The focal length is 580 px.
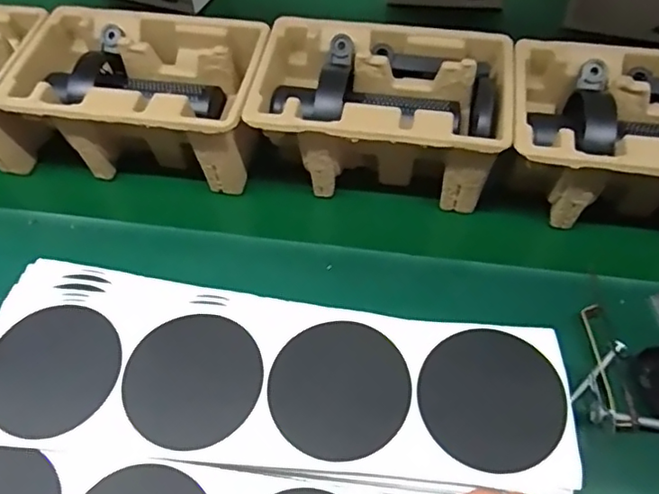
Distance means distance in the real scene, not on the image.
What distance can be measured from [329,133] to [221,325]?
183mm

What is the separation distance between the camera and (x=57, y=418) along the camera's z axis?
0.388 m

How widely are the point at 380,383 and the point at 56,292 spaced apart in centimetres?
25.3

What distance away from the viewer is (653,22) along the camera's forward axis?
66.6 cm

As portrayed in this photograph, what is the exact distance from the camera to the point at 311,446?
0.374 metres

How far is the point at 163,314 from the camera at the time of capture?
1.404ft

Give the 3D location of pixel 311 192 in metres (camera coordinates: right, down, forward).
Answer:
(-0.018, -0.054, 0.577)

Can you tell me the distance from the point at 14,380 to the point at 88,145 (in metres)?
0.250

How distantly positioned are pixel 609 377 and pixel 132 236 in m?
0.432

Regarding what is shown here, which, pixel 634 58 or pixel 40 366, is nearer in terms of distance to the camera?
pixel 40 366

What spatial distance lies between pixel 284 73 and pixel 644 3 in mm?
417

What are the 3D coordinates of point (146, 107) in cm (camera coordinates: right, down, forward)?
(-15.8, -12.1, 50.4)

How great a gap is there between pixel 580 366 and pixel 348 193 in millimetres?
263

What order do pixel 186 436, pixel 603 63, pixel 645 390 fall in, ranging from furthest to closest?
pixel 603 63, pixel 645 390, pixel 186 436

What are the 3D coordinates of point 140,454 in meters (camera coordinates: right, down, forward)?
(-0.122, 0.135, 0.376)

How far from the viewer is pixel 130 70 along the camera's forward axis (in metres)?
0.569

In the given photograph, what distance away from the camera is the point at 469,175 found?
51.0 centimetres

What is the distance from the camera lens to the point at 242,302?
1.436ft

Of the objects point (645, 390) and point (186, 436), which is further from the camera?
point (645, 390)

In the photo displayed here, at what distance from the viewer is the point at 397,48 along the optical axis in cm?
55.4

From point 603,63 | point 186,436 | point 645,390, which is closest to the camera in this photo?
point 186,436

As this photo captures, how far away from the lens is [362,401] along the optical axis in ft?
1.267

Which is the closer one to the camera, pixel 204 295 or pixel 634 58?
pixel 204 295
